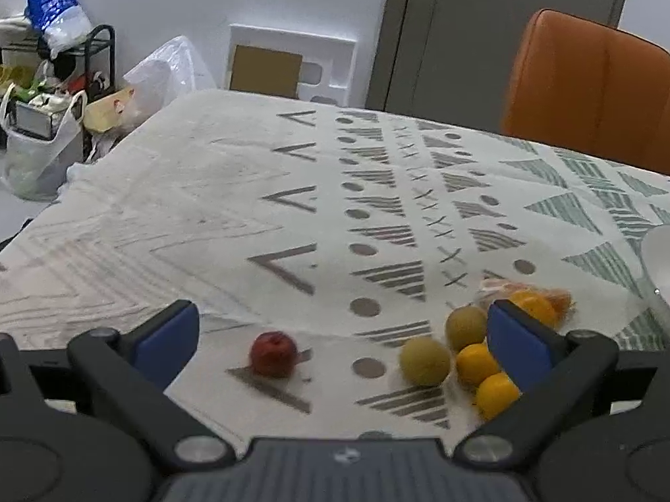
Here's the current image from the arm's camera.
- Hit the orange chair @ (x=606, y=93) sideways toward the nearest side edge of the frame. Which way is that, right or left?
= right
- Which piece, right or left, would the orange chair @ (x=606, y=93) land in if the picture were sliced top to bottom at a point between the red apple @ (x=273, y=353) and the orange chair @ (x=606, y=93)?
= right
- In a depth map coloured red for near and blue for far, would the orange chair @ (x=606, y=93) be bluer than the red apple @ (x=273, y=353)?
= yes
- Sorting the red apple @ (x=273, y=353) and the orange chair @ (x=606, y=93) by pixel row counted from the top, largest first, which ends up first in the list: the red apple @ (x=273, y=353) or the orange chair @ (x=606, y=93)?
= the red apple
